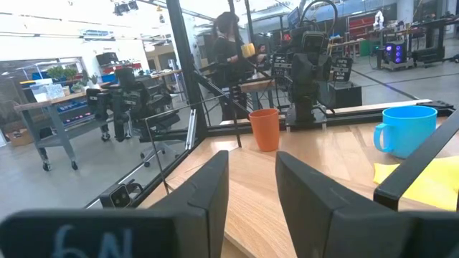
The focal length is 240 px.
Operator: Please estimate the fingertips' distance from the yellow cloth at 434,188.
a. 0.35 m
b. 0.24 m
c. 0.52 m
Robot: a
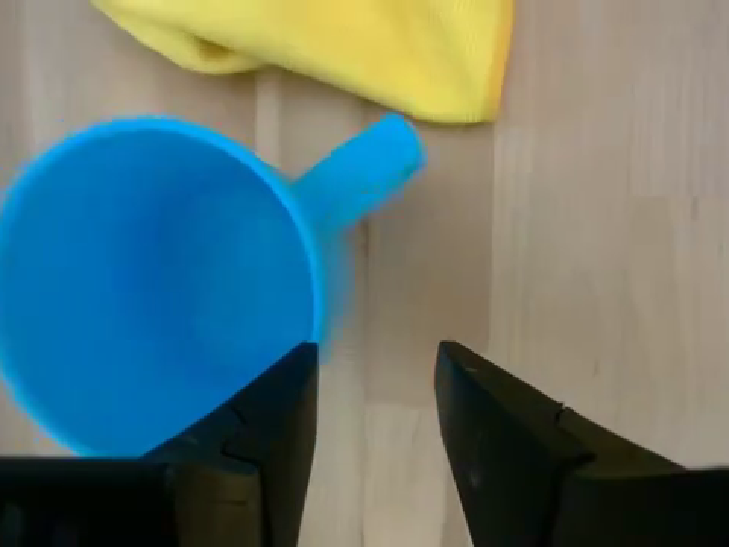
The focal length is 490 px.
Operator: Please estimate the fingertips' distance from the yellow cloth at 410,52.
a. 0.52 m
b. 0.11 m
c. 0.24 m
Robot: b
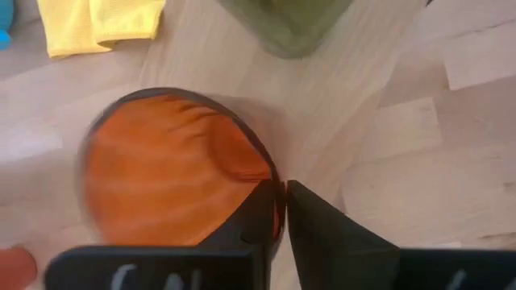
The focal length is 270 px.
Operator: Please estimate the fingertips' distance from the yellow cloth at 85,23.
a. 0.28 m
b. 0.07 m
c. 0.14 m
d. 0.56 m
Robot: a
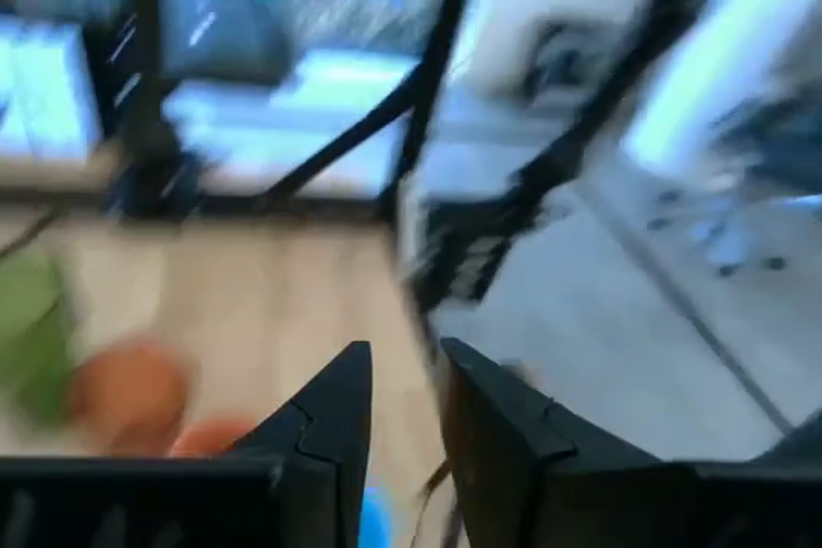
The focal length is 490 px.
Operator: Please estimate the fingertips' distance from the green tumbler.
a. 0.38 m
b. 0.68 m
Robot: a
